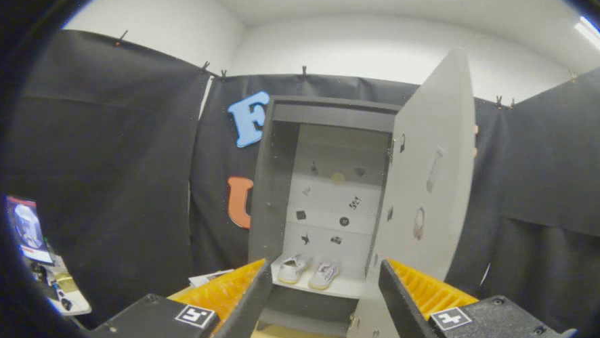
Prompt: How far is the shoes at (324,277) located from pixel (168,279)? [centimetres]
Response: 106.0

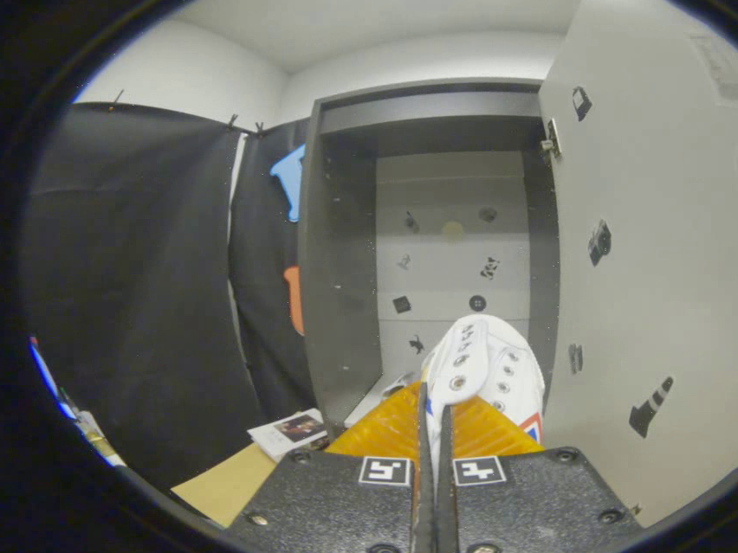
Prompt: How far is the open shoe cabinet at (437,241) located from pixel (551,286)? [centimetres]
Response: 27.4

